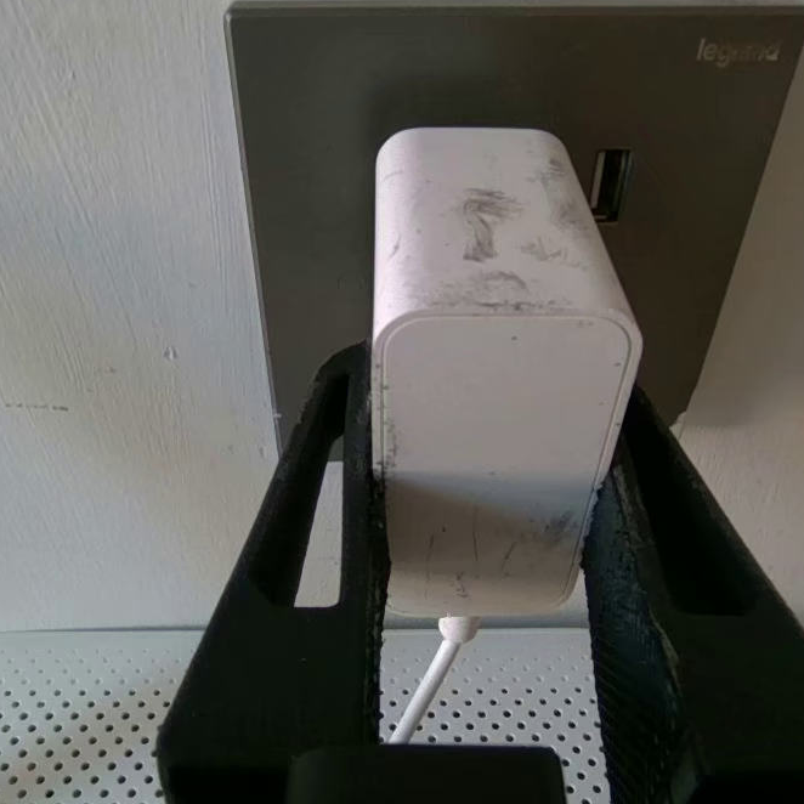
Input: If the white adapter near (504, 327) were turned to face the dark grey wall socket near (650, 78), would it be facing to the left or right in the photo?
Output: right
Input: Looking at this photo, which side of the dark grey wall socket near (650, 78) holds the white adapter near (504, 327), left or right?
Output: left
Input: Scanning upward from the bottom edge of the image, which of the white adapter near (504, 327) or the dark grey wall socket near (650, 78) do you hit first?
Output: the white adapter
